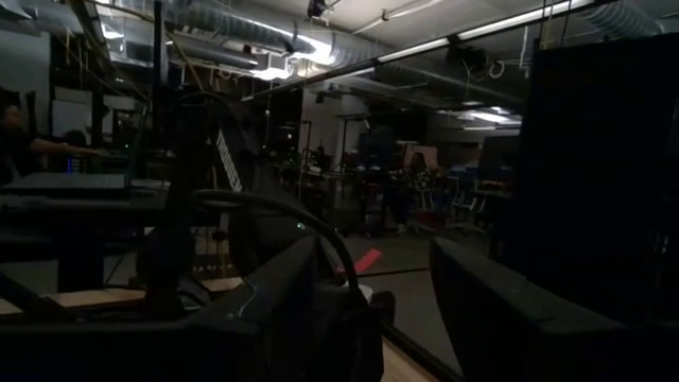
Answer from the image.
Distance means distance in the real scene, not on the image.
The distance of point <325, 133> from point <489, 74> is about 2667 mm.
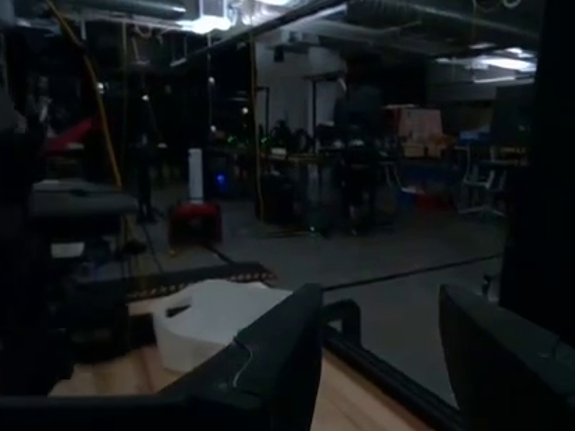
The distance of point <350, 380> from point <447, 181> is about 5235 mm.
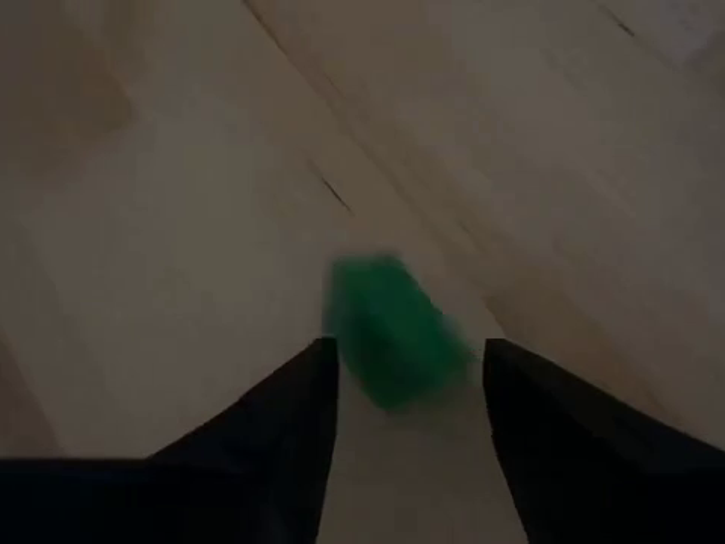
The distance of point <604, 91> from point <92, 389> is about 165 mm.
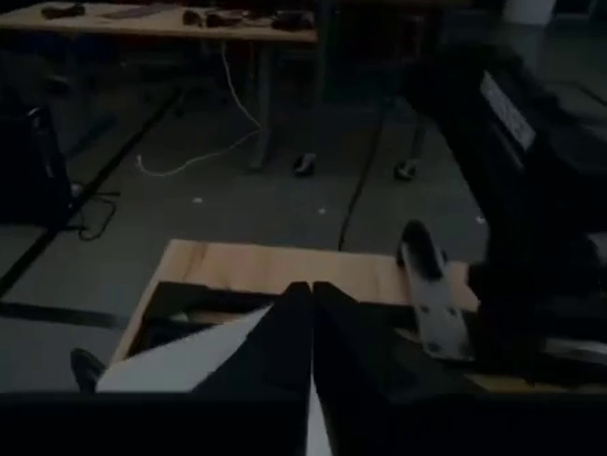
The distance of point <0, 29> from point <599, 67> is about 4677 mm.
